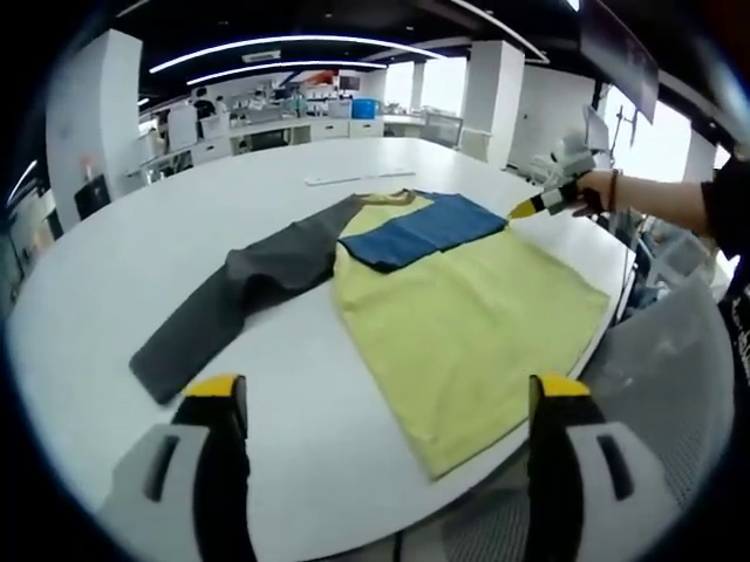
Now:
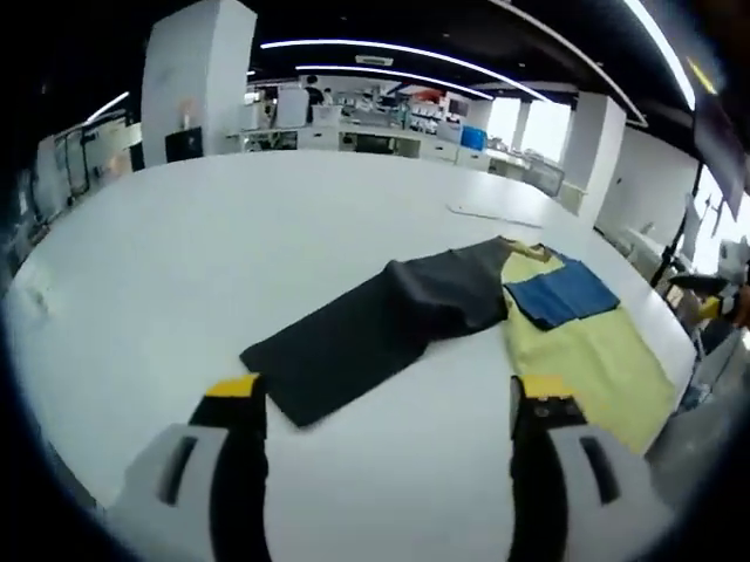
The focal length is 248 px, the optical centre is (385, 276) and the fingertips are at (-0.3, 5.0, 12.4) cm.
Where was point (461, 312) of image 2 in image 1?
[273, 277]
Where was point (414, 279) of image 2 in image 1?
[246, 261]
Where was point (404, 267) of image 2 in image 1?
[241, 253]
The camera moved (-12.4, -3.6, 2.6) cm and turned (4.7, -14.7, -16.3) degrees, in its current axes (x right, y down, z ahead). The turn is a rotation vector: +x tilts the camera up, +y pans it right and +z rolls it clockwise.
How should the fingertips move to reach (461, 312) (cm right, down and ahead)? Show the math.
In image 1: (273, 277)
Lens distortion: too large to triangulate
Depth ≈ 23.2 cm
Right of the camera ≈ 7.4 cm
Down from the camera ≈ 3.5 cm
Offset = (right, down, depth) − fingertips = (7.4, 3.5, 23.2) − (-0.3, 5.0, 12.4) = (7.7, -1.5, 10.8) cm
Would the fingertips close on that exact spot? no
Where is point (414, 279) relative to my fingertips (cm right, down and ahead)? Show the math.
In image 1: (246, 261)
Lens distortion: too large to triangulate
Depth ≈ 28.9 cm
Right of the camera = (x − centre x) × depth / focal length = (414 − 385) × 28.9 / 248 = 3.4 cm
Down from the camera = (y − centre y) × depth / focal length = (279 − 276) × 28.9 / 248 = 0.3 cm
Offset = (right, down, depth) − fingertips = (3.4, 0.3, 28.9) − (-0.3, 5.0, 12.4) = (3.7, -4.7, 16.5) cm
Would the fingertips close on that exact spot? no
